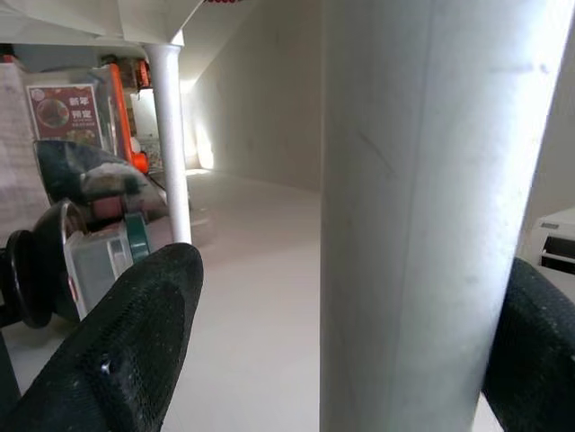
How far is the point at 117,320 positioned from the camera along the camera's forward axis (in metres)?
0.063

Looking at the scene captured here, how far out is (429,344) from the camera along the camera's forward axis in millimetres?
66

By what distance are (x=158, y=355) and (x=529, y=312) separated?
7.0 cm

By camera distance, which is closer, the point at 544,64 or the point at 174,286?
the point at 544,64

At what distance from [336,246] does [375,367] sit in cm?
2.5

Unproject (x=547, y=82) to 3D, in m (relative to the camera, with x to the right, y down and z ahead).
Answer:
(0.044, -0.022, 0.059)

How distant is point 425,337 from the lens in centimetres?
6.5

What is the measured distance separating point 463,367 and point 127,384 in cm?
6.1

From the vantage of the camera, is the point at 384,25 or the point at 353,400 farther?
the point at 353,400

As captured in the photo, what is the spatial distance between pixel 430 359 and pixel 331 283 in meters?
0.023

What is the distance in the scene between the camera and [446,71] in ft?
0.180

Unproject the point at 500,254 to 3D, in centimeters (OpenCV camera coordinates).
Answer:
(3.9, 0.7, 6.3)

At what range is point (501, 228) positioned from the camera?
0.061 metres

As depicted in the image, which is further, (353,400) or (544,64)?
(353,400)

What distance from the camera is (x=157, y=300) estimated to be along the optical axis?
7.2 cm

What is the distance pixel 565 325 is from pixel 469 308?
0.059 feet

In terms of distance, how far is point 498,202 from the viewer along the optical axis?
5.9cm

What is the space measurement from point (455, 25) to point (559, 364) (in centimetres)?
5.8

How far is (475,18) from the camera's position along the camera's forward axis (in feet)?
0.174

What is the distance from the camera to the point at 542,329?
6.3 cm

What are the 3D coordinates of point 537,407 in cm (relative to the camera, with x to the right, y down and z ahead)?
(4.6, 3.5, 6.5)
